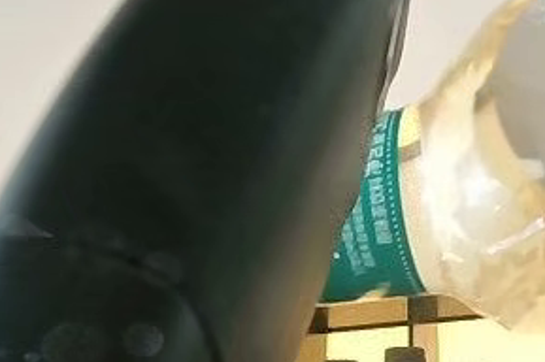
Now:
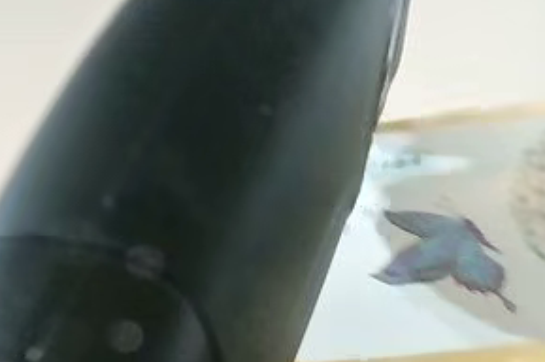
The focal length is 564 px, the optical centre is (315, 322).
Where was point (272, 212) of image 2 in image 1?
on the gripper
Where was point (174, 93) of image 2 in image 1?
on the gripper
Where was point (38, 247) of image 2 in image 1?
on the gripper
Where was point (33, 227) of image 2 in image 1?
on the gripper
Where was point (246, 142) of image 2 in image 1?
on the gripper
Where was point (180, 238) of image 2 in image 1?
on the gripper
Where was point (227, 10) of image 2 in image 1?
on the gripper
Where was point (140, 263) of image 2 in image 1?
on the gripper
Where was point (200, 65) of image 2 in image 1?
on the gripper
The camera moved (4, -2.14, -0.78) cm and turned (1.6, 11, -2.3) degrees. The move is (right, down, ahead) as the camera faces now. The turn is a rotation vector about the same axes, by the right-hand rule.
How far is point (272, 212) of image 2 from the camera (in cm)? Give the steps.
Match in image 1: it moves with the camera, so can't triangulate
Estimated depth ≈ 5.9 cm
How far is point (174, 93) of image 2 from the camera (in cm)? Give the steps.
Match in image 1: it moves with the camera, so can't triangulate
Estimated depth ≈ 5.5 cm
